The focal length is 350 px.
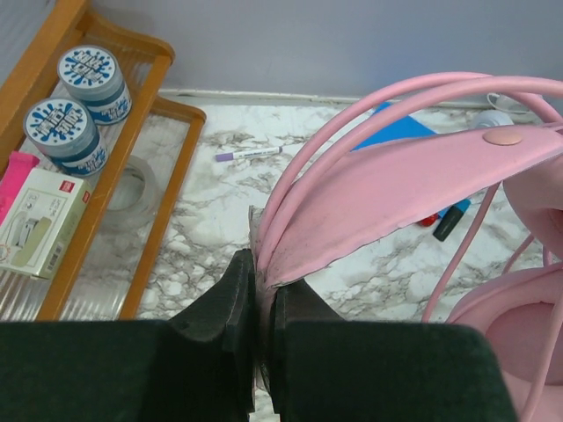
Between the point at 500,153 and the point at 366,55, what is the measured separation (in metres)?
0.588

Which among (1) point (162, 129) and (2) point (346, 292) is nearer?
(2) point (346, 292)

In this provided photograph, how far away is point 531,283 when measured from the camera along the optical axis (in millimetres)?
198

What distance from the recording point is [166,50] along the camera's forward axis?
1.585 ft

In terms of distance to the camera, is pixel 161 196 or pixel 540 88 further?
pixel 161 196

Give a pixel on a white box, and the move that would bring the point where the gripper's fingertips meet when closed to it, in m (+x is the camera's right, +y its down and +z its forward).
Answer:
(40, 220), offset (-0.250, -0.014, 0.209)

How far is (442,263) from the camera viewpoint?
0.626 metres

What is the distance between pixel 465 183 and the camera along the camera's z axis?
9.9cm

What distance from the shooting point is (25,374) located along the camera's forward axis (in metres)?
0.030

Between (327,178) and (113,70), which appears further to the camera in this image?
(113,70)

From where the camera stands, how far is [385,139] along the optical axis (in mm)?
688

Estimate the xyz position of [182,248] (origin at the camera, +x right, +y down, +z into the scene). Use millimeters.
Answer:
(-166, 54, 560)

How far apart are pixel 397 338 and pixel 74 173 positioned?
0.455m

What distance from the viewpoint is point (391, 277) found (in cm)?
60.2

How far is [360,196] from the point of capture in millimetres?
109

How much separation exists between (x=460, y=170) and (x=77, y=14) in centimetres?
38.7

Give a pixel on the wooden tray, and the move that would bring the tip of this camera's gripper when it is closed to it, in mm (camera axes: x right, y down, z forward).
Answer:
[171, 167], offset (-190, -102, 452)

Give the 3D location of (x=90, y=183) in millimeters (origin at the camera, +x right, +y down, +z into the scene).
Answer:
(-241, -40, 425)
